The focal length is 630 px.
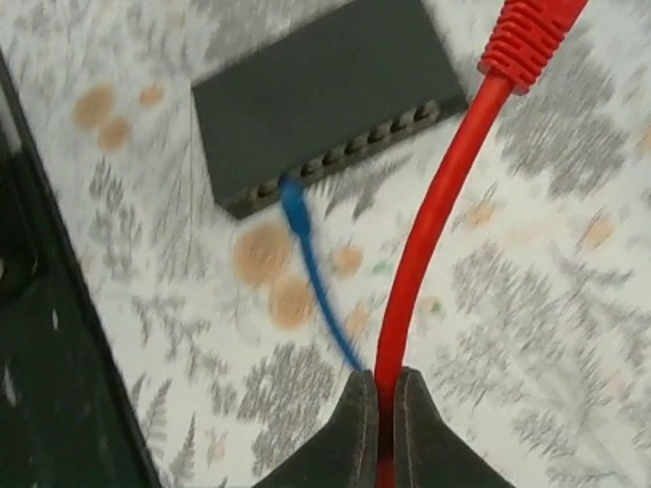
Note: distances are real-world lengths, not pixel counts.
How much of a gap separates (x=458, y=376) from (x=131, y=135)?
0.995ft

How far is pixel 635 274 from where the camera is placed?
0.28m

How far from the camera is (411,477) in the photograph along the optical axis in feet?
0.27

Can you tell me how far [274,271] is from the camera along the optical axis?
0.37 metres

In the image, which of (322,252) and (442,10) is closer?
(322,252)

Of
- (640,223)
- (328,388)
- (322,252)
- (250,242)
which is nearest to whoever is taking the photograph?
(640,223)

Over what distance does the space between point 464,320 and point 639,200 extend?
0.10 metres

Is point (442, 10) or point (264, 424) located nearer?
point (264, 424)

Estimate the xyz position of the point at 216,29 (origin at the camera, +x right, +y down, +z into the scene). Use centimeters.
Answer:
(-7.7, -15.4, 48.2)

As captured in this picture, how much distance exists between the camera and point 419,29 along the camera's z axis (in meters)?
0.37

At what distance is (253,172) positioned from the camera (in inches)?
14.81

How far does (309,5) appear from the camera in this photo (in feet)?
1.48

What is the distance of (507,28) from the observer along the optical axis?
0.403 feet

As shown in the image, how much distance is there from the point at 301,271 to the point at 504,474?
0.525 ft

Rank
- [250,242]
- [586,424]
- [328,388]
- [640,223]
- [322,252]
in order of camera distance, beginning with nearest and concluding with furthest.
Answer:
[586,424]
[640,223]
[328,388]
[322,252]
[250,242]

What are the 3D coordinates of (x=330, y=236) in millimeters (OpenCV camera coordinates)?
(3, -4, 367)

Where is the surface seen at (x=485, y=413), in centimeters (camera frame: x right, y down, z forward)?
(7.6, 8.0, 28.7)

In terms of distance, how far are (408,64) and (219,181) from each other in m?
0.13

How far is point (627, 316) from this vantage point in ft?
0.91

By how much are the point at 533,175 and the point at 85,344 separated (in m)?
0.30

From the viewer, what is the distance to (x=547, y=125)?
33.4 centimetres

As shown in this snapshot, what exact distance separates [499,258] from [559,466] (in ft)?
0.35

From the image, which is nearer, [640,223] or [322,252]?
[640,223]
